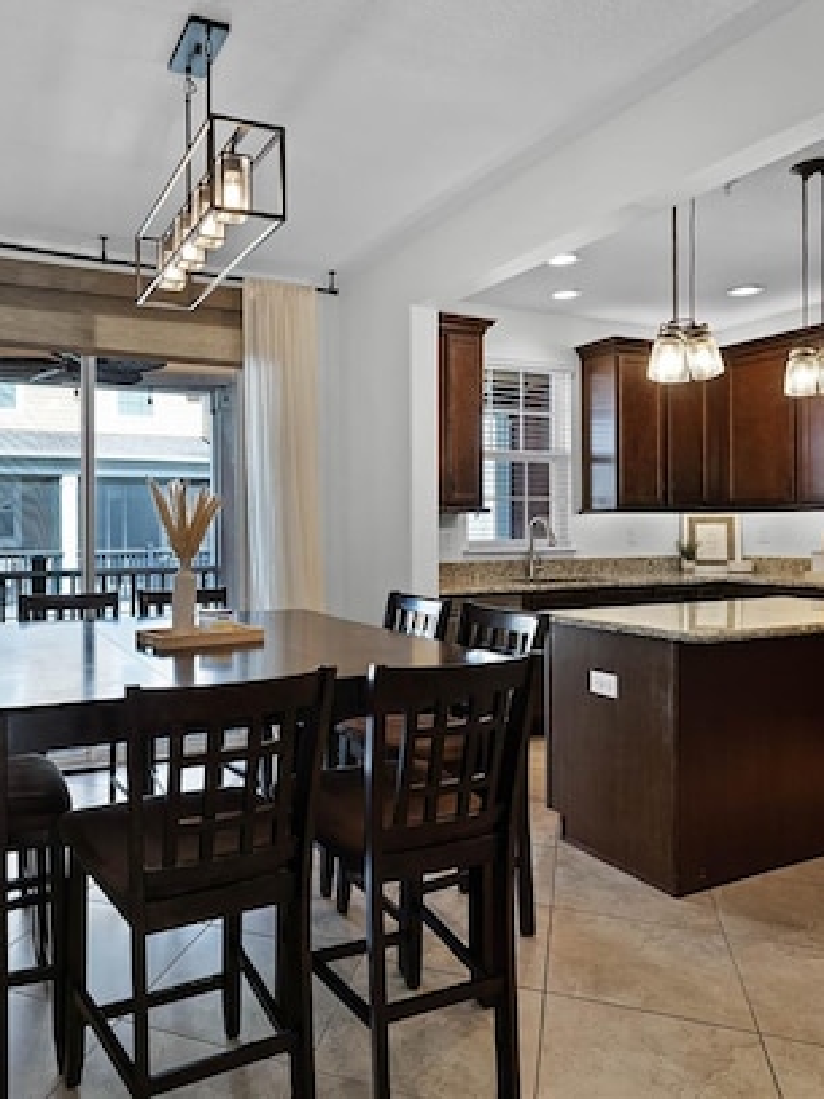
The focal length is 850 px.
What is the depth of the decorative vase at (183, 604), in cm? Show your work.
Edge pixels: (184, 569), (182, 632)
True size ≈ 20.1 cm
Size in the image = √((184 - 182)² + (632 - 569)²) = 63 px
Depth = focal length × true size / size in the image = 850 × 20.1 / 63 = 271.2 cm
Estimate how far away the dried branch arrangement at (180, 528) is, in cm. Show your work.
Edge pixels: (184, 480), (184, 568)
True size ≈ 27.3 cm
Size in the image = 568 - 480 = 88 px
Depth = focal length × true size / size in the image = 850 × 27.3 / 88 = 263.7 cm
